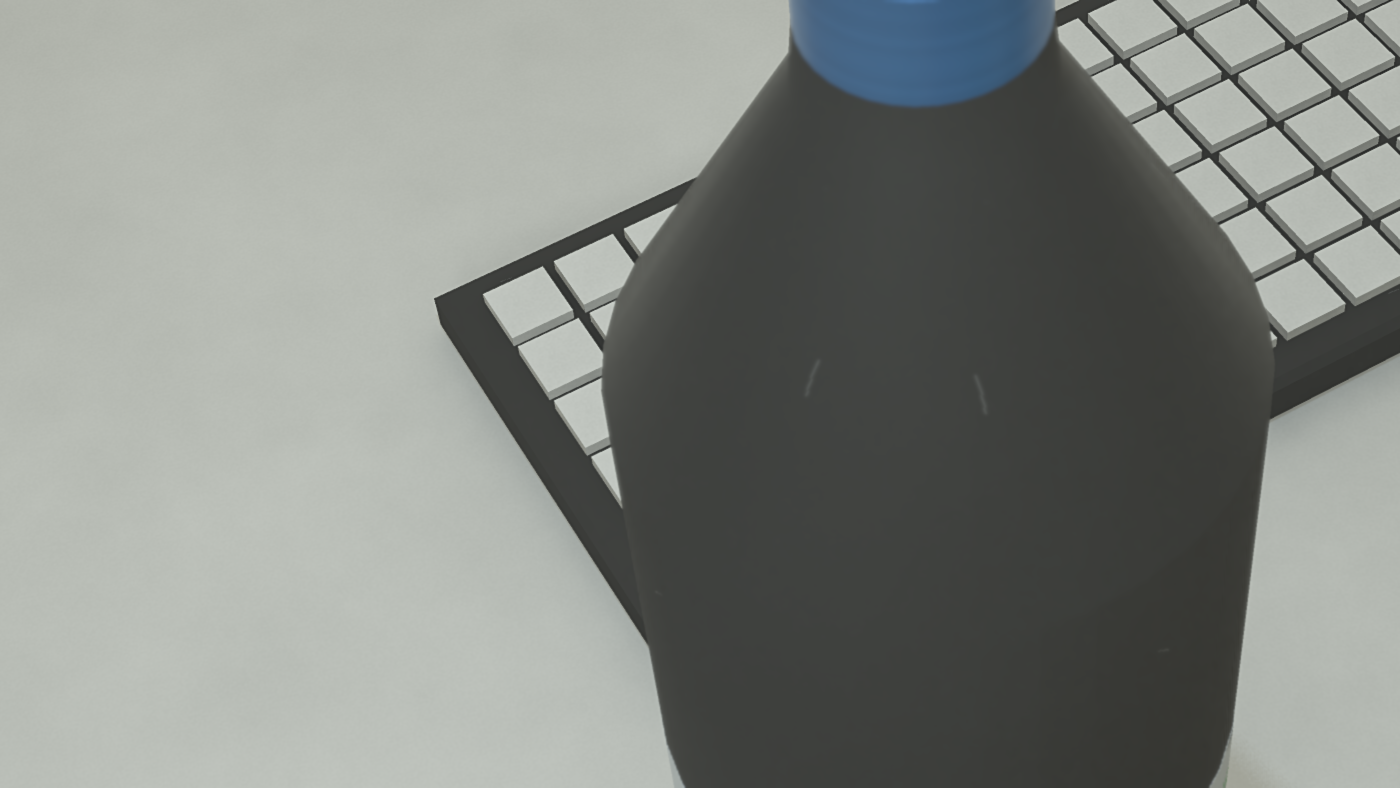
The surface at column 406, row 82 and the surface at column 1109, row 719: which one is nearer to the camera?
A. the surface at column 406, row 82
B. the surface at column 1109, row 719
B
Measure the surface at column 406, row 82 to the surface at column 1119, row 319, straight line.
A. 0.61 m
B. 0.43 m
B
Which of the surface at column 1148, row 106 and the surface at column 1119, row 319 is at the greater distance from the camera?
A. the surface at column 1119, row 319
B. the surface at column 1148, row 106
B
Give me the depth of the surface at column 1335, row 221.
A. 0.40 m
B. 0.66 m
B
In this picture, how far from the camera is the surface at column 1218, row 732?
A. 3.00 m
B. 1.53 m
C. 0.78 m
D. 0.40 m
D
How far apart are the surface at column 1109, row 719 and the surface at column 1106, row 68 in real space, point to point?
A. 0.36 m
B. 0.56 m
A
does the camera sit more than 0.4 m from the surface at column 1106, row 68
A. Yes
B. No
A
